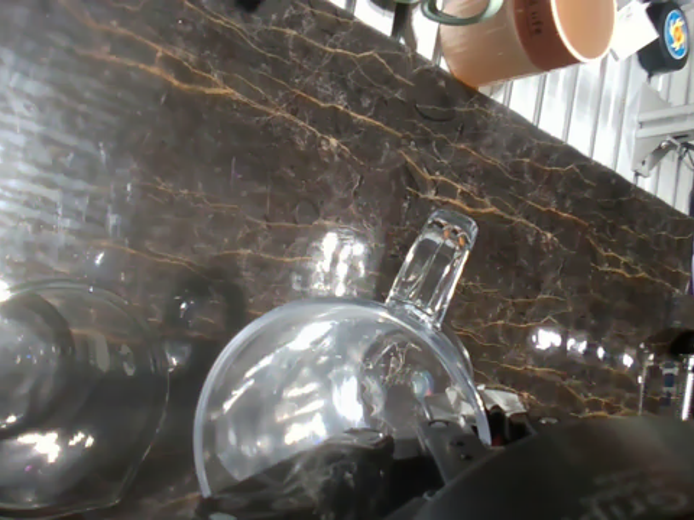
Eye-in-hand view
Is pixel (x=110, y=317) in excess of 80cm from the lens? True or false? false
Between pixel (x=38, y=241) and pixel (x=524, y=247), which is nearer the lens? pixel (x=38, y=241)
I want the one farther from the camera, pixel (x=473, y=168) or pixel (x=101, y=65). pixel (x=473, y=168)
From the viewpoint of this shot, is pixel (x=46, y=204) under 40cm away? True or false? true
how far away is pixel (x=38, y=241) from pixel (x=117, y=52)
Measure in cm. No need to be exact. roughly 11cm
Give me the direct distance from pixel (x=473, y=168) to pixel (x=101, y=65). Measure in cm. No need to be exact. roughly 32cm
